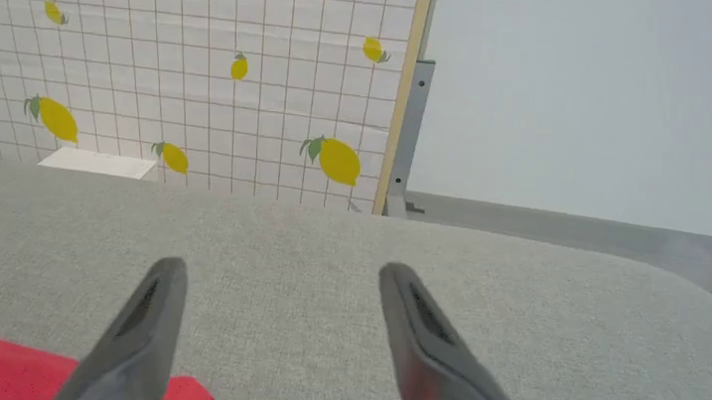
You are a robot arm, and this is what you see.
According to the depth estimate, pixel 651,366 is 35.0 cm from the camera.
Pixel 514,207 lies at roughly 119.8 cm from the camera.
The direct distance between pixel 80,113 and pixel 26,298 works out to 79.2 cm.
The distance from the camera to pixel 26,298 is 27.9 cm.
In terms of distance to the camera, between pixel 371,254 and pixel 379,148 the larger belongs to pixel 379,148.
